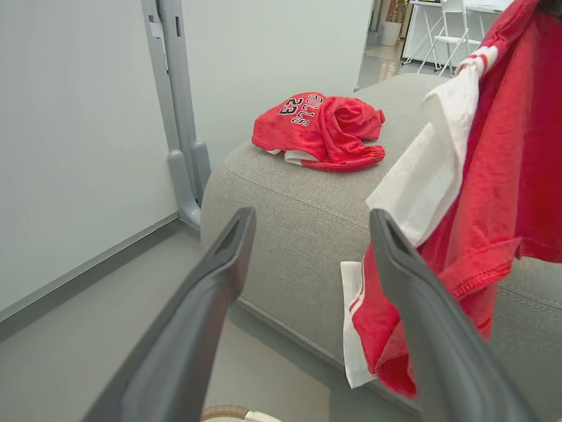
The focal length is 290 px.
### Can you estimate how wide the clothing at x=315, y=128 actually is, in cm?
10.1 centimetres.

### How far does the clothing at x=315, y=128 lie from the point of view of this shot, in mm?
399 millimetres.

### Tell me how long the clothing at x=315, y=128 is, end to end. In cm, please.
18.0 centimetres.

